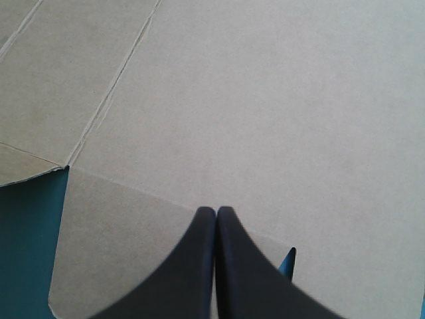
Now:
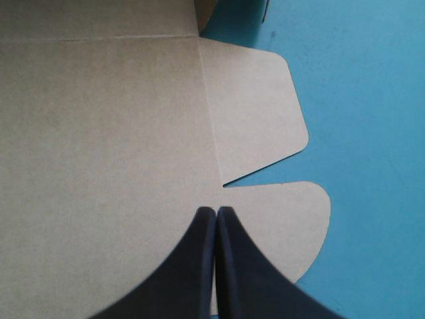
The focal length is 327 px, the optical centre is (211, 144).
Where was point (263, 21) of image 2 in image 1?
out of view
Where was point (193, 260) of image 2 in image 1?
on the gripper
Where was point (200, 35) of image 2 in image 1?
out of view
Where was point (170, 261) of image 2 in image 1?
on the gripper
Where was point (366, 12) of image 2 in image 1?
out of view
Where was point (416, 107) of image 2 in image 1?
out of view
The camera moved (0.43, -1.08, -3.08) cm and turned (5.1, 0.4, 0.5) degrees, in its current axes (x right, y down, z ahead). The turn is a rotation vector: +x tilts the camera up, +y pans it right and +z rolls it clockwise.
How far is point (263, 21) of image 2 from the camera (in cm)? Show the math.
In image 1: out of view, so can't triangulate
Depth ~ 39.7 cm
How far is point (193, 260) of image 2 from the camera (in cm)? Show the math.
In image 1: it moves with the camera, so can't triangulate
Depth ~ 8.2 cm
